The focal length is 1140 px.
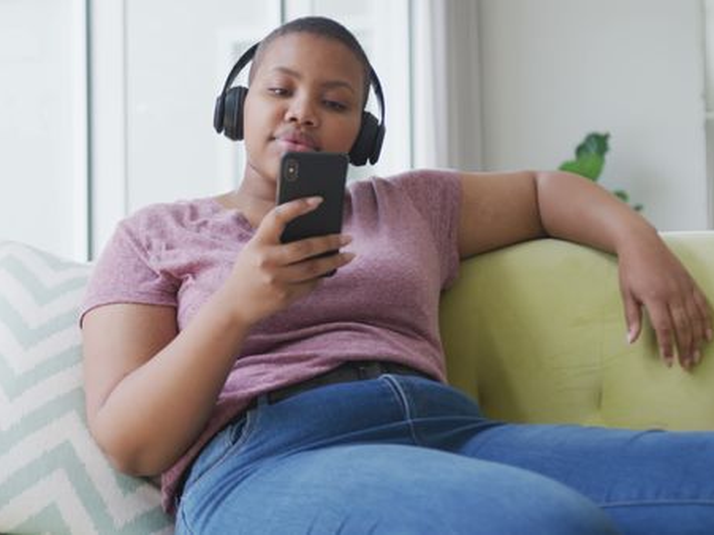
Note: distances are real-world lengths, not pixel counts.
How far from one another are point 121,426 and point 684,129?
4.42 metres

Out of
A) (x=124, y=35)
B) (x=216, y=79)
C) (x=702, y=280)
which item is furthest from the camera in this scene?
(x=216, y=79)

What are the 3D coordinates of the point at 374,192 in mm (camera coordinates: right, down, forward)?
(22, -97, 1477)

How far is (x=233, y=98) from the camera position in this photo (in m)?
1.46

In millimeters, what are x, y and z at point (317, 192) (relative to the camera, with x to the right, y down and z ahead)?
(-38, -72, 1096)

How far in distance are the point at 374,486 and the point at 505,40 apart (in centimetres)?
463

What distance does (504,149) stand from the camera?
5321mm

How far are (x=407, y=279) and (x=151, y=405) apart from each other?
35 cm

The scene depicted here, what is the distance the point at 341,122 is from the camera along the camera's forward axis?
4.56 feet

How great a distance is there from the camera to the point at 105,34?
3893mm

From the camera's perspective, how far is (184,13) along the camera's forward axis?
15.6 feet

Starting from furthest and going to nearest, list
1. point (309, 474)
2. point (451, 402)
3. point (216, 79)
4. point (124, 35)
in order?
point (216, 79)
point (124, 35)
point (451, 402)
point (309, 474)

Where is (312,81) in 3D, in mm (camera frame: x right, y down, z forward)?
(-54, -225, 1376)

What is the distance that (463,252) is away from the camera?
1.54 meters

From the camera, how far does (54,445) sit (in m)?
1.28

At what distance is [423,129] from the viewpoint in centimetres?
500

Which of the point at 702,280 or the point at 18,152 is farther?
the point at 18,152

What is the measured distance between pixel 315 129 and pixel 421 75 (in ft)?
12.2

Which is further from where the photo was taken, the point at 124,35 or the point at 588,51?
the point at 588,51

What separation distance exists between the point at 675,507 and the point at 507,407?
1.58ft

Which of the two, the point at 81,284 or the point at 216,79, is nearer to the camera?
the point at 81,284

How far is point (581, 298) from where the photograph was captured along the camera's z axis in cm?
149

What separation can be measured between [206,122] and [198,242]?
332 cm
